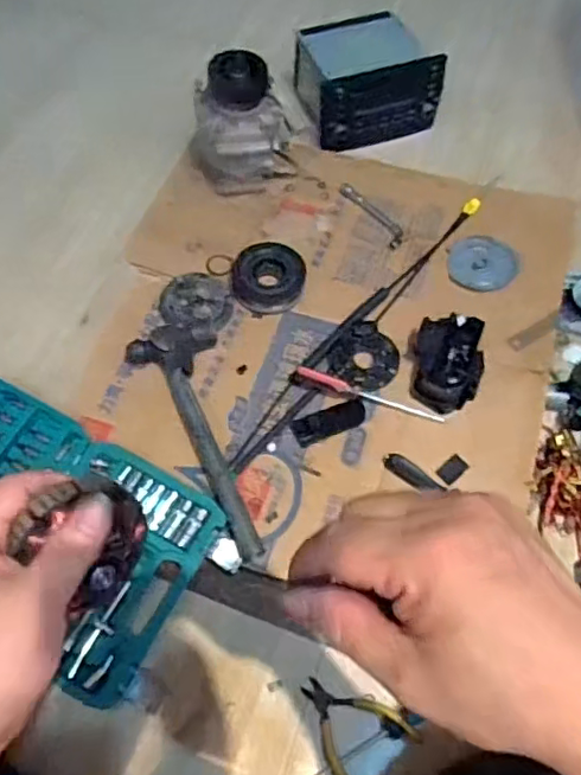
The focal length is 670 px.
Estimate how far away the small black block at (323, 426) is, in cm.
87.1
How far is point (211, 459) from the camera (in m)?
0.817
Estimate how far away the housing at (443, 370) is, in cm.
86.7
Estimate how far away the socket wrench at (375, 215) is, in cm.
104.4
